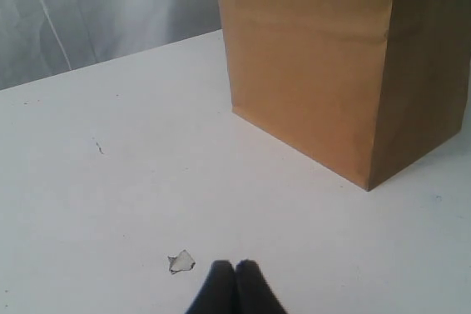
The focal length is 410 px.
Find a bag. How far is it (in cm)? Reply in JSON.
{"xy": [358, 82], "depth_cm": 31.2}
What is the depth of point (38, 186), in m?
0.43
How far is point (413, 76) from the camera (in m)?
0.31
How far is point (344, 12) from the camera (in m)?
0.29
